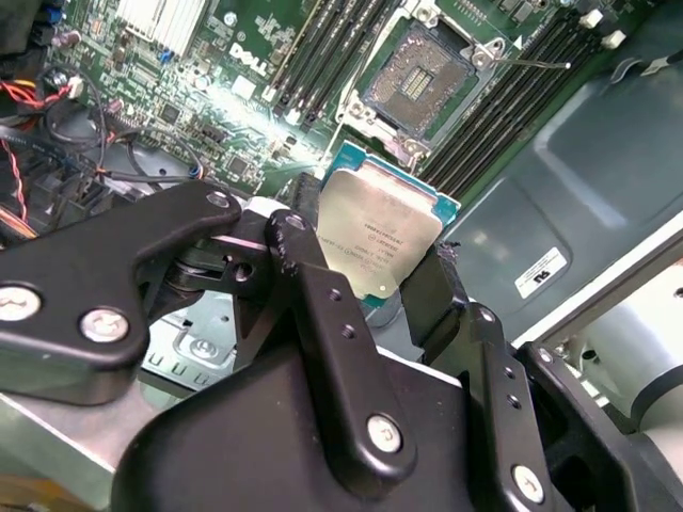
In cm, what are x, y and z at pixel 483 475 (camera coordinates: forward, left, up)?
(6.8, -2.3, -3.6)

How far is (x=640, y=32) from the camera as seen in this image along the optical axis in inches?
10.01

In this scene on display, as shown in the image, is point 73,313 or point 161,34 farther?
point 161,34

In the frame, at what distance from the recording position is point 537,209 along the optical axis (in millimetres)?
258

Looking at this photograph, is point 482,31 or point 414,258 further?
point 482,31

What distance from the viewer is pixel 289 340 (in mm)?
82

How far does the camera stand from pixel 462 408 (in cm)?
8.6

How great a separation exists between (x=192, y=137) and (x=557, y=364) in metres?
0.281

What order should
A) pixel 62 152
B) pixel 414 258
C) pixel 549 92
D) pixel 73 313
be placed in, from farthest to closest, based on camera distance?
pixel 549 92 → pixel 62 152 → pixel 414 258 → pixel 73 313

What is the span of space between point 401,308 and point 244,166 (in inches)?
6.51

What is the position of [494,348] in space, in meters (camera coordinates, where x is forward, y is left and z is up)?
(0.101, -0.037, -0.023)

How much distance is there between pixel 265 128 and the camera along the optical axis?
0.991ft

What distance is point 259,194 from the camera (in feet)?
1.087

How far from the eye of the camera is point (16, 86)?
0.837 feet

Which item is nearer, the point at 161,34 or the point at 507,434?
the point at 507,434

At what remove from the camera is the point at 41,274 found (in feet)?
0.203

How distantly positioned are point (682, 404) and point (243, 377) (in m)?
0.366

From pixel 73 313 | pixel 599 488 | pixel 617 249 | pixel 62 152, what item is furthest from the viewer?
pixel 62 152

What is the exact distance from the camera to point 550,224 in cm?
24.2

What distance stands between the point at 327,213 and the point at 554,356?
0.079 m

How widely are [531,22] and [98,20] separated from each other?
10.74 inches

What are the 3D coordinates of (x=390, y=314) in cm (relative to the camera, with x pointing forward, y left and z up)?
(35.3, -4.2, -5.1)

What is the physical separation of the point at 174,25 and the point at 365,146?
0.145 metres
